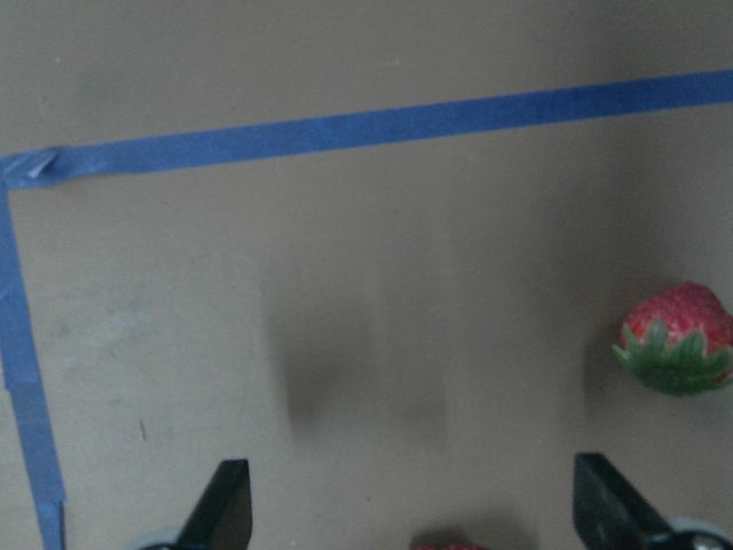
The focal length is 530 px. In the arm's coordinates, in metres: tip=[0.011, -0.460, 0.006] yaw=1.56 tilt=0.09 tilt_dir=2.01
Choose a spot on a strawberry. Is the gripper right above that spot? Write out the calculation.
Strawberry: pixel (676, 346)
Going straight down, the gripper lands at: (402, 452)
Offset right in the picture: about 0.074 m
Offset up in the picture: about 0.038 m
Picture right, in the arm's axes = (cos(yaw), sin(yaw)) = (cos(1.56), sin(1.56)) = (0.011, 1.000)
Picture up, in the arm's axes = (-sin(yaw), cos(yaw)) = (-1.000, 0.011)
Move = offset right * picture right + offset up * picture up = 0.074 * (0.011, 1.000) + 0.038 * (-1.000, 0.011) = (-0.037, 0.074) m
Target = tip + move = (0.011, -0.460) + (-0.037, 0.074) = (-0.026, -0.386) m
Distance to move = sqrt((-0.037)^2 + 0.074^2) = 0.083 m
Lined up (within 0.02 m)? 0.083 >= 0.02, so no
